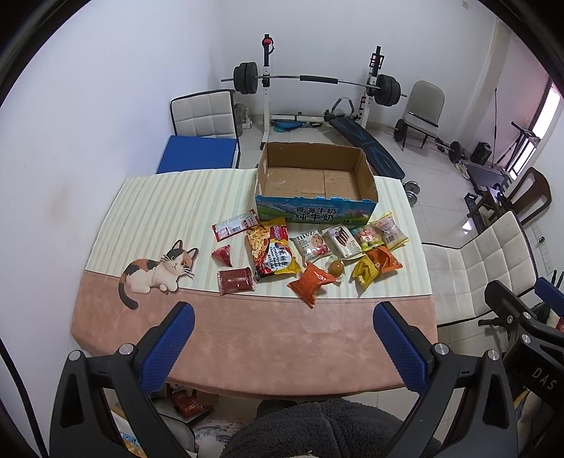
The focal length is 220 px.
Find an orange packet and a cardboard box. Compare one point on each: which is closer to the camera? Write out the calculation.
Orange packet: at (306, 286), depth ≈ 52.0 cm
Cardboard box: at (320, 183), depth ≈ 73.2 cm
Depths: 52.0 < 73.2
Closer to the camera: orange packet
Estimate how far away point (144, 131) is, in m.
0.85
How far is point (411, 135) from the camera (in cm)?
218.5
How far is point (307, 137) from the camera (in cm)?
212.5
